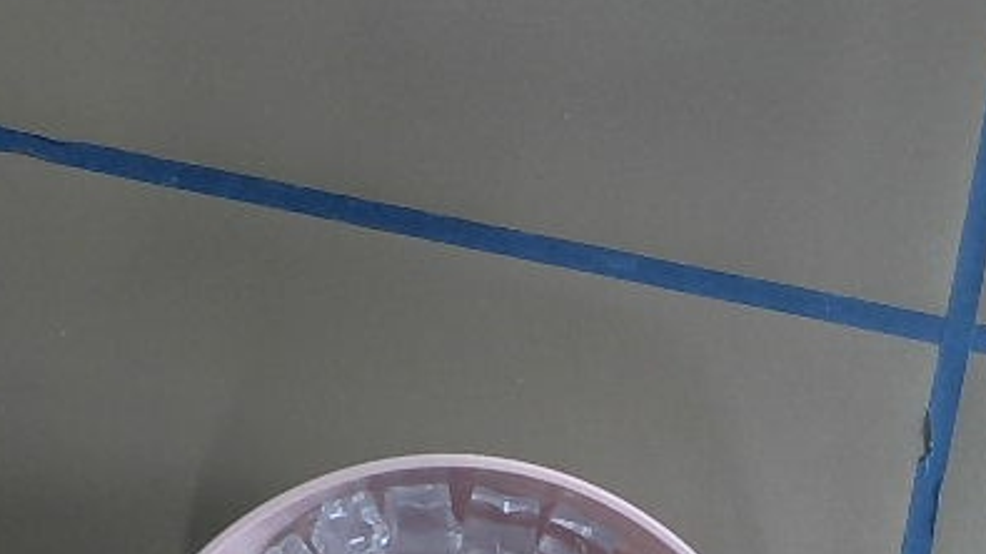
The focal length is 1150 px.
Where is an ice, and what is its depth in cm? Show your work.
Position in the image: (348, 532)
Endpoints: (313, 534), (388, 534)
Size in the image = 388 − 313 = 75 px
Real size ≈ 2.3 cm
Depth = focal length × real size ÷ size in the image = 1150 × 2.3 ÷ 75 = 35.3 cm
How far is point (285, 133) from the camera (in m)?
0.428
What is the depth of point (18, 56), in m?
0.435
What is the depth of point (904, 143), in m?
0.418
